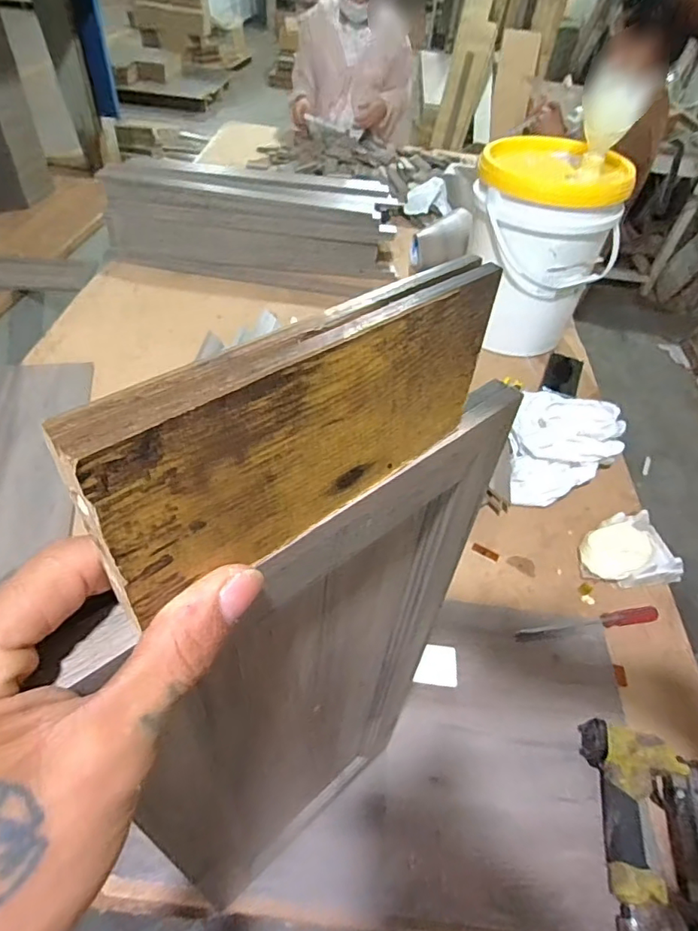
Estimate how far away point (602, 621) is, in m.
0.759
